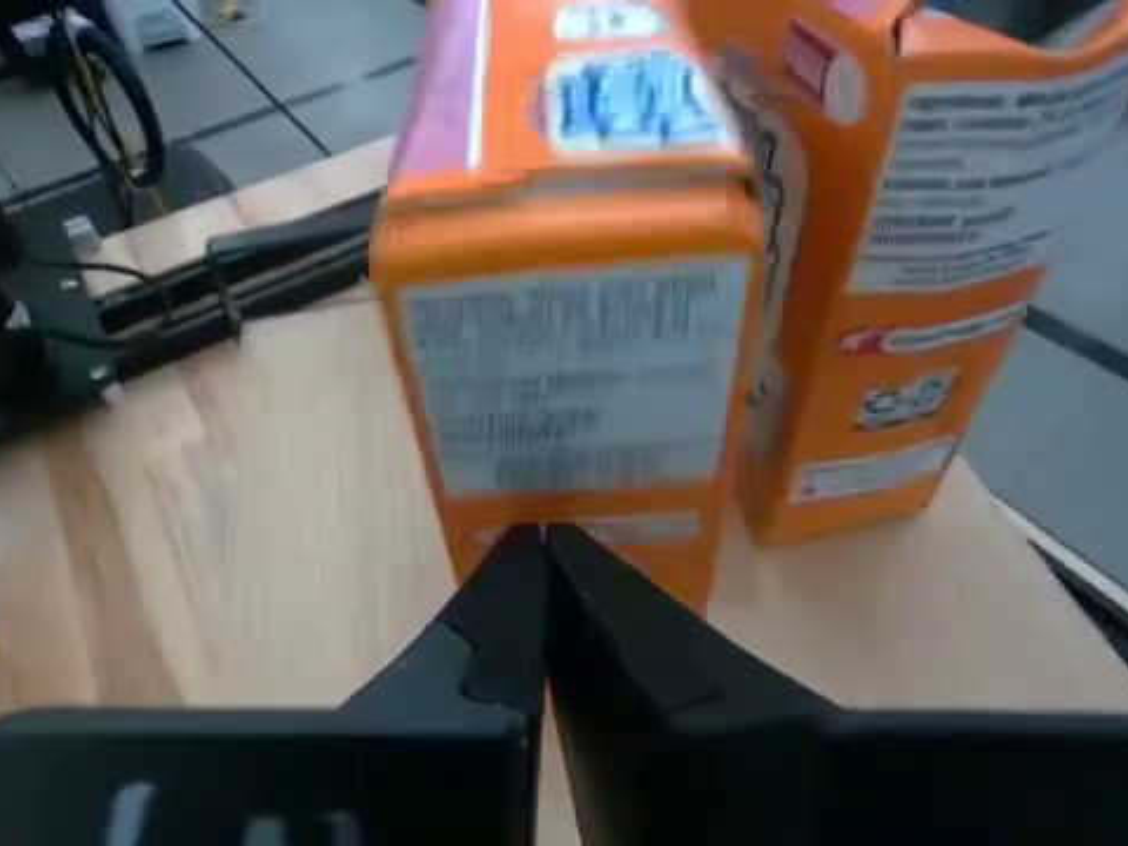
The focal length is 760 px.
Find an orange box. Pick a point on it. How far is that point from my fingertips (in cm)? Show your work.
Where the fingertips would meet: pixel (545, 558), depth ≈ 10.9 cm
Orange box: pixel (565, 254), depth ≈ 7.9 cm
Ahead = object depth - fingertip depth = 7.9 - 10.9 = -3.0 cm
Right of the fingertips ≈ -0.1 cm
Down from the fingertips ≈ -3.7 cm
Total distance = sqrt(ahead^2 + right^2 + down^2) = sqrt((-3.0)^2 + (-0.1)^2 + (-3.7)^2) = 4.8 cm
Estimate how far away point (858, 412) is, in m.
0.15
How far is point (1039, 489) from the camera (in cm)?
136.6
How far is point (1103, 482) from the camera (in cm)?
136.0
